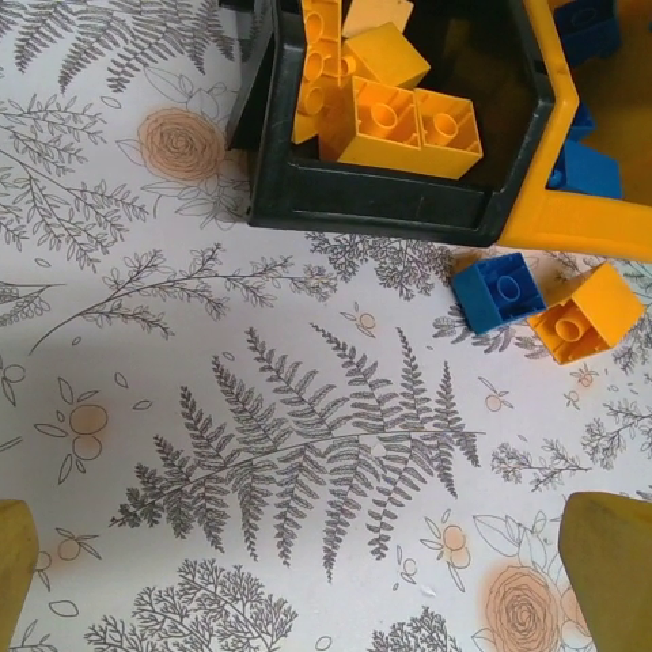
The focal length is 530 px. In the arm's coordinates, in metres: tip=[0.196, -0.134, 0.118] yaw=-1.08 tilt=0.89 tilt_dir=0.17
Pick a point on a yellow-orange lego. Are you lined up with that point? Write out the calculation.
Yellow-orange lego: at (586, 313)
Spot straight below the gripper: (187, 528)
Gap right in the picture ≈ 0.177 m
Gap up in the picture ≈ 0.093 m
Picture right, in the arm's axes = (cos(yaw), sin(yaw)) = (cos(-1.08), sin(-1.08)) = (0.471, -0.882)
Picture up, in the arm's axes = (-sin(yaw), cos(yaw)) = (0.882, 0.471)
Move = gap right · picture right + gap up · picture up = 0.177 · (0.471, -0.882) + 0.093 · (0.882, 0.471) = (0.165, -0.112) m
Target = tip + move = (0.196, -0.134) + (0.165, -0.112) = (0.361, -0.246) m
Length of the move = √(0.165² + (-0.112)²) = 0.199 m
Lined up (within 0.02 m)? 0.199 ≥ 0.02, so no
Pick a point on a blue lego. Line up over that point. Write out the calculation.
Blue lego: at (497, 290)
Spot straight below the gripper: (187, 528)
Gap right in the picture ≈ 0.136 m
Gap up in the picture ≈ 0.103 m
Picture right, in the arm's axes = (cos(yaw), sin(yaw)) = (cos(-1.08), sin(-1.08)) = (0.471, -0.882)
Picture up, in the arm's axes = (-sin(yaw), cos(yaw)) = (0.882, 0.471)
Move = gap right · picture right + gap up · picture up = 0.136 · (0.471, -0.882) + 0.103 · (0.882, 0.471) = (0.155, -0.071) m
Target = tip + move = (0.196, -0.134) + (0.155, -0.071) = (0.351, -0.205) m
Length of the move = √(0.155² + (-0.071)²) = 0.170 m
Already lined up (within 0.02 m)? 0.170 ≥ 0.02, so no
